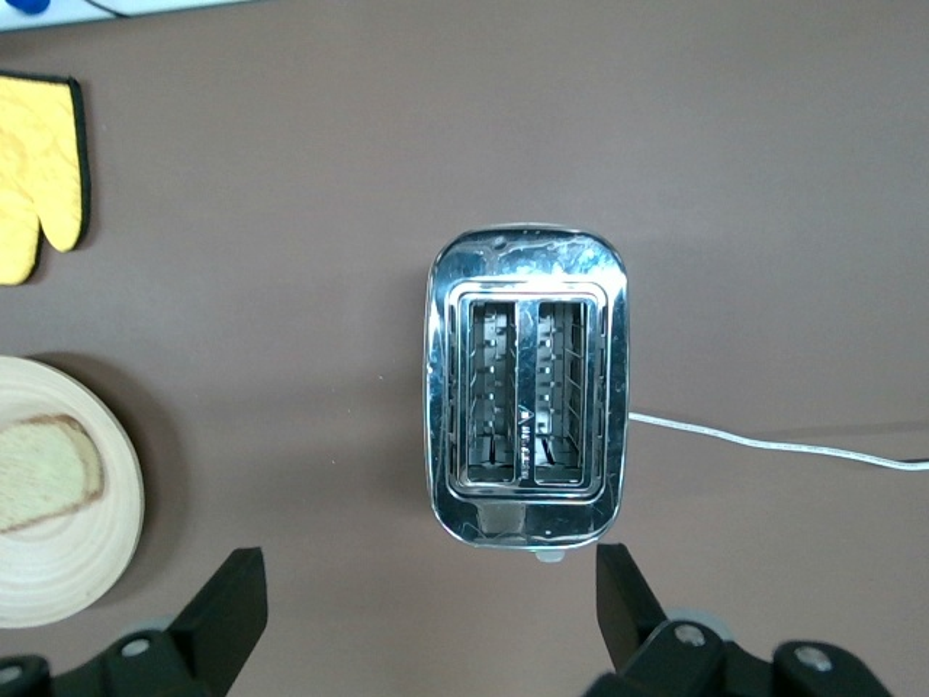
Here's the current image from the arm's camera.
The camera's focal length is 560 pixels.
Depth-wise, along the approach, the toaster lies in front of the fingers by two hundred fifty-two millimetres.
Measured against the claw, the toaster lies right.
